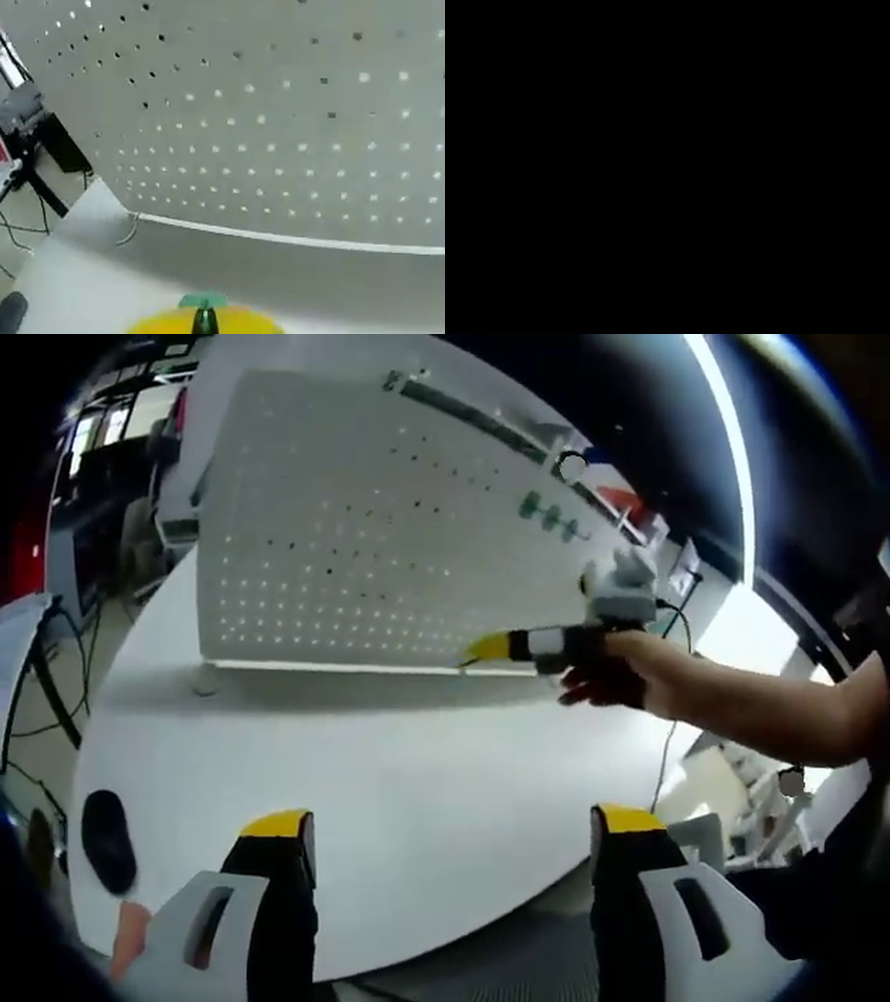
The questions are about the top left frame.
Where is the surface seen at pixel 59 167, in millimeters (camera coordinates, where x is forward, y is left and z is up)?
(2628, 1589, -1)

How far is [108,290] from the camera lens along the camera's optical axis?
34.2 cm

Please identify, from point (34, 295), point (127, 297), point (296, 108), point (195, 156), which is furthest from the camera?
point (34, 295)

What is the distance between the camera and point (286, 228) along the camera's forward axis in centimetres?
29.4

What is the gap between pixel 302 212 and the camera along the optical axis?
0.268m

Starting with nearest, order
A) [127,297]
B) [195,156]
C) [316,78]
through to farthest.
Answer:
[316,78], [195,156], [127,297]

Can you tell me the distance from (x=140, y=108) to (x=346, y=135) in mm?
175

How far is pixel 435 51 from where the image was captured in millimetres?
125

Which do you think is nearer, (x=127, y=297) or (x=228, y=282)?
(x=228, y=282)

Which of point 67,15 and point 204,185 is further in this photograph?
point 204,185

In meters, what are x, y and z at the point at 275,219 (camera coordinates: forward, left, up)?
(0.293, -0.053, -0.052)

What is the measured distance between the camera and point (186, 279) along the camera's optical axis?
31.9 cm

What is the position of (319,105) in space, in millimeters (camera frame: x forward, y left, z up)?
(185, -63, 39)

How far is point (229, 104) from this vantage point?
21.6 cm

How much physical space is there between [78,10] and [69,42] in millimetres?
41

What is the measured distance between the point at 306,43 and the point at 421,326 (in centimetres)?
23.7

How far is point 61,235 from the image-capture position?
477 mm

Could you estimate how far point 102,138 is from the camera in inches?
12.69

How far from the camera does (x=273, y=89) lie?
0.192 metres

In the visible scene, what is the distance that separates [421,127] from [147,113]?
0.220 meters

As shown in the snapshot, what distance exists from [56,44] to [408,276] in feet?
1.305

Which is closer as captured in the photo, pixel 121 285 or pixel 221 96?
pixel 221 96

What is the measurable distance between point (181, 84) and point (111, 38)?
0.070 m
